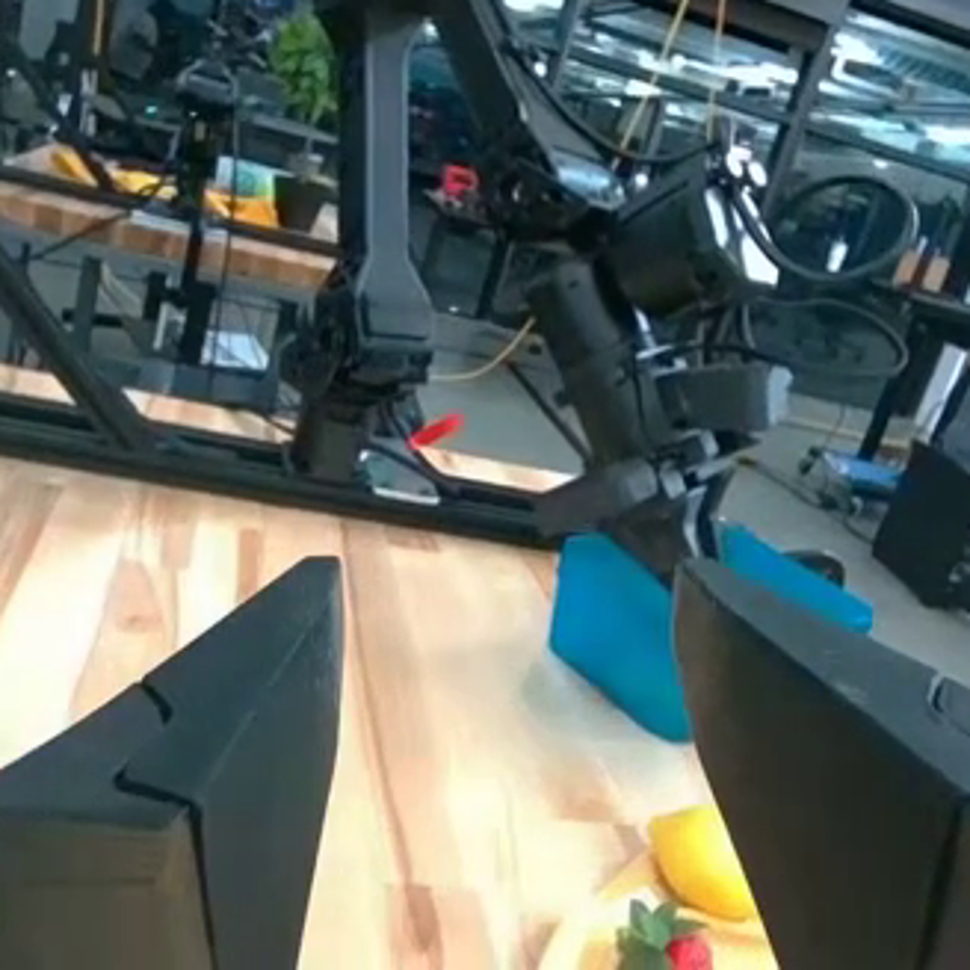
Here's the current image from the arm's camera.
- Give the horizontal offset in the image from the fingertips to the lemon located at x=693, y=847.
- right by 3.8 inches
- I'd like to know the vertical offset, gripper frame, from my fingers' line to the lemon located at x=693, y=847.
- down by 9.9 inches
